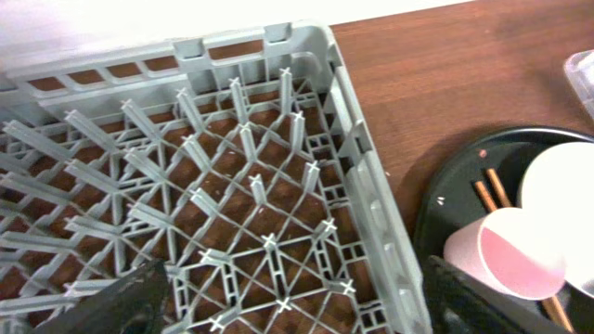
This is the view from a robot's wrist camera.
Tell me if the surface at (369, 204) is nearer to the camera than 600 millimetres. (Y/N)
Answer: Y
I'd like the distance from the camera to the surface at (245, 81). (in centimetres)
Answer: 38.9 centimetres
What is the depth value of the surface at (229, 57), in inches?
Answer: 14.2 inches
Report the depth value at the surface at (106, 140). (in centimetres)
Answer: 34.4 centimetres
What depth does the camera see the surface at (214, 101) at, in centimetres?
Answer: 39.2 centimetres
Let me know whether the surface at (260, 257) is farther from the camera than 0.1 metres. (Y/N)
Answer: Y
